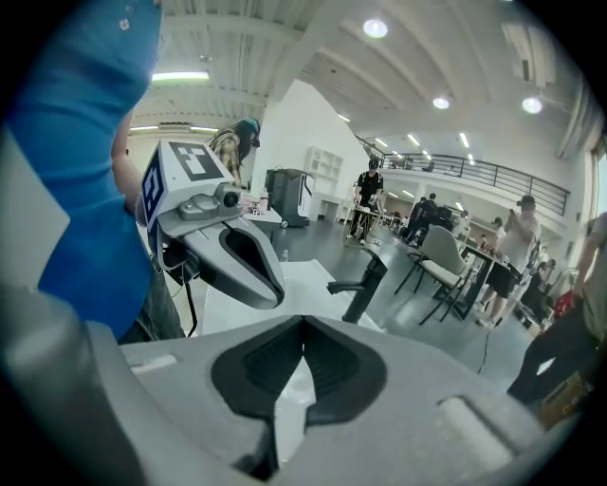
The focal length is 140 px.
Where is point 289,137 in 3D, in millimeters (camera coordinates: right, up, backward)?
(-382, 2551, -2908)

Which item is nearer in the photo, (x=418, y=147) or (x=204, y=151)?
(x=204, y=151)

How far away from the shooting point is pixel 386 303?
119.8 centimetres

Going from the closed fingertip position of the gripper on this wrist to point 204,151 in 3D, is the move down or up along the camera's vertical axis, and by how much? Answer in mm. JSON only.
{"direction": "up", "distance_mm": 167}

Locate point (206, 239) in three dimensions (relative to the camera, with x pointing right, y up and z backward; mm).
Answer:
(-94, 5, -119)

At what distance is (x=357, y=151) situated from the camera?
3860mm

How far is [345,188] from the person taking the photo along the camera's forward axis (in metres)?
4.173

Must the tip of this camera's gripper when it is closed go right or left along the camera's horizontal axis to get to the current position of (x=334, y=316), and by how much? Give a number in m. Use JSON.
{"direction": "right", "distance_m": 0.084}

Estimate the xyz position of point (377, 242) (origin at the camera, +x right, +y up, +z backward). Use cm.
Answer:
(173.5, 4.9, -321.7)

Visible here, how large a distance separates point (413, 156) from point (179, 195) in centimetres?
722.3

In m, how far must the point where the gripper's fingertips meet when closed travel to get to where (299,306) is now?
0.357

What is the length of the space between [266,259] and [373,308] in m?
1.258

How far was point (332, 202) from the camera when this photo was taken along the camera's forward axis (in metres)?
3.993

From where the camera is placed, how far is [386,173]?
5.261m

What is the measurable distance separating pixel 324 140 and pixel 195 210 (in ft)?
14.015

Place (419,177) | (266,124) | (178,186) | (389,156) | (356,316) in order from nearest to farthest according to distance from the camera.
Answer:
(178,186) < (356,316) < (266,124) < (419,177) < (389,156)

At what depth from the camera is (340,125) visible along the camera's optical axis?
331.6cm

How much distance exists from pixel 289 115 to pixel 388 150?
4945mm

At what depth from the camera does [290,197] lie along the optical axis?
2441 mm

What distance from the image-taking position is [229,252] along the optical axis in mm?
126

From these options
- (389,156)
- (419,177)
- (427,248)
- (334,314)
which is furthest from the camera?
(389,156)

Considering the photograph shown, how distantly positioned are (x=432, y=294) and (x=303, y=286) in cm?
199.1

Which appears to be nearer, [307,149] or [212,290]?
[212,290]

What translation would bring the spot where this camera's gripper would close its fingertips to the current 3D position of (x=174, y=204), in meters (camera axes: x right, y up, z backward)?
(-0.114, 0.090, 0.005)

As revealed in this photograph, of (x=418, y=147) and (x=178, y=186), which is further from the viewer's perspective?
(x=418, y=147)

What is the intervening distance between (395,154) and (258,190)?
6071mm
